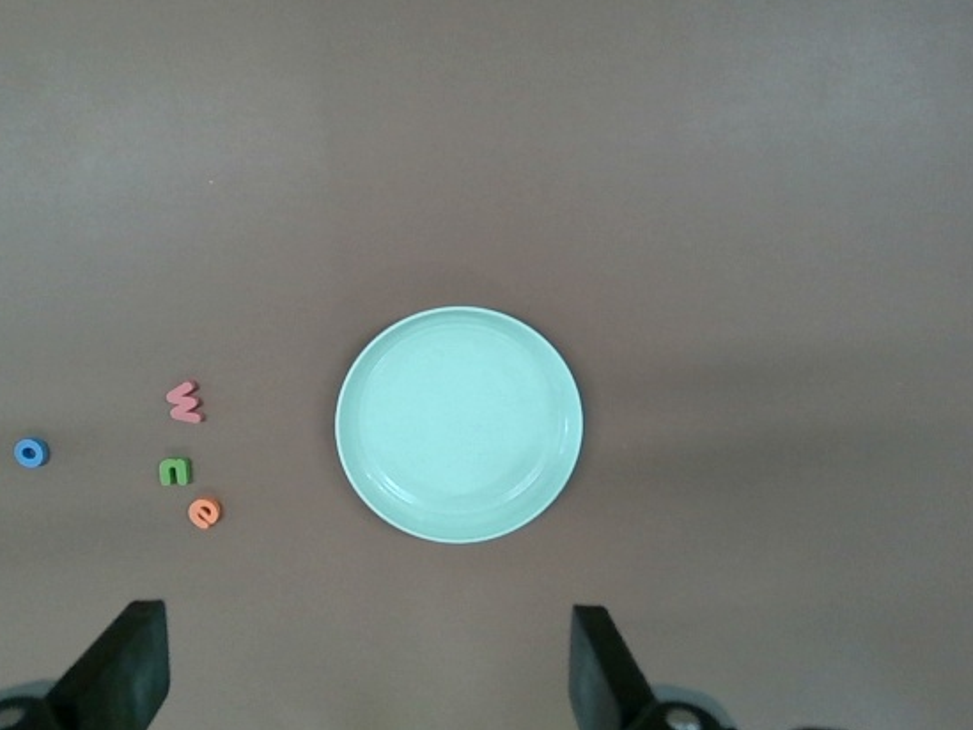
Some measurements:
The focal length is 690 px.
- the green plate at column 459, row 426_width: 20.0 centimetres
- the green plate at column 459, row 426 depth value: 57.2 centimetres
